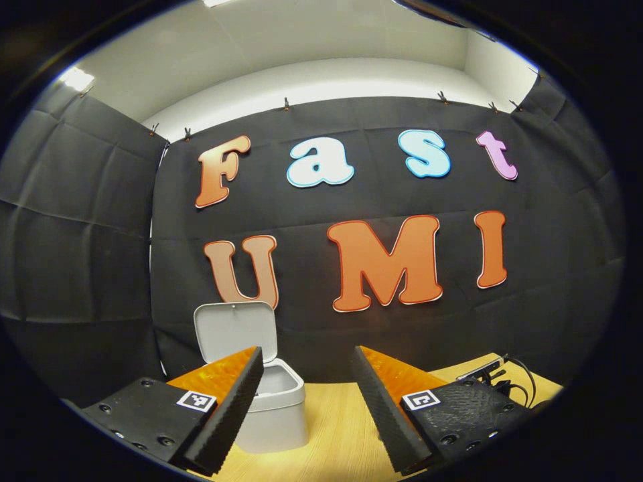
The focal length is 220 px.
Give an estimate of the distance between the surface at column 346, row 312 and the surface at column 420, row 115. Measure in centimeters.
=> about 98.4 centimeters
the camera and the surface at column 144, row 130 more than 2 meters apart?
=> no
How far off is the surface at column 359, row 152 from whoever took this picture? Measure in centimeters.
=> about 76.3 centimeters
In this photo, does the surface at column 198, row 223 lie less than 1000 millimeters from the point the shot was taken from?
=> yes
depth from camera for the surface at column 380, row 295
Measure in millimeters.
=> about 668 millimeters
